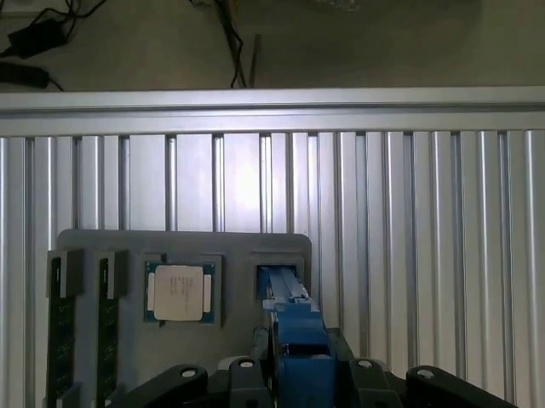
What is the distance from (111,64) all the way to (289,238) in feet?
3.75

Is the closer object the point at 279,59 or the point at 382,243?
the point at 382,243

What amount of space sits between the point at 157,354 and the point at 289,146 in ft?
0.65

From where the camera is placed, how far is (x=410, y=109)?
282 mm

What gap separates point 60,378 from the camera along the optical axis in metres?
0.25

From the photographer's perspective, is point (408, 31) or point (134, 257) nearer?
point (134, 257)

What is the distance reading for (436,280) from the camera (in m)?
0.28

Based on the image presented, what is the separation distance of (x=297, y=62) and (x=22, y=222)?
3.398 ft

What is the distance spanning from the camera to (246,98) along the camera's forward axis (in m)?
0.28

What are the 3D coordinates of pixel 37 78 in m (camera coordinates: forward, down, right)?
(1.120, -0.438, -0.794)

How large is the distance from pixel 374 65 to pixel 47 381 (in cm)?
119.7

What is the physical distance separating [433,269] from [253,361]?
0.23 metres

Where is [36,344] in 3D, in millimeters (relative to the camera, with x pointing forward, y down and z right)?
(274, 113, -195)

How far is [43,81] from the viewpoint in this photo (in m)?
1.12

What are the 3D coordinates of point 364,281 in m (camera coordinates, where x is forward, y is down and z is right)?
(0.277, 0.061, 0.076)

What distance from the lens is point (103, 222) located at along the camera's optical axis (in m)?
0.28

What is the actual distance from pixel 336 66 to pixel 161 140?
3.283 feet

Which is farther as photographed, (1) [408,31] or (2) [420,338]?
(1) [408,31]

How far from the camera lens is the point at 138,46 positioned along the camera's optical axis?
1130 millimetres

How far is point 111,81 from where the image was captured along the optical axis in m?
1.12

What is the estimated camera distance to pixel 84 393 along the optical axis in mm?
262
